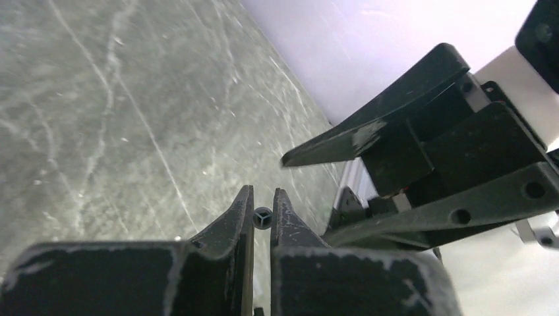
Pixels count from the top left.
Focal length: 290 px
Q1. Compute the depth of the spot at pixel (137, 182) in camera coordinates. [mm] Digits only.
A1. 321

Q2. Compute the depth of the spot at pixel (174, 193) in camera coordinates. [mm] Digits only.
A2. 349

Q3. Compute the depth of the spot at pixel (128, 151) in camera coordinates. [mm] Digits only.
A3. 326

Q4. Compute the depth of the spot at pixel (232, 33) in camera coordinates. [mm] Digits only.
A4. 557

Q5. Compute the depth of the spot at pixel (308, 63) in camera coordinates. [mm] Digits only.
A5. 710

Q6. Compute the depth of the spot at pixel (304, 140) in camera coordinates. [mm] Digits only.
A6. 609

Q7. Does the spot at pixel (322, 211) fall at a range of less than 400 millimeters from the camera? (Y/N)
A7. N

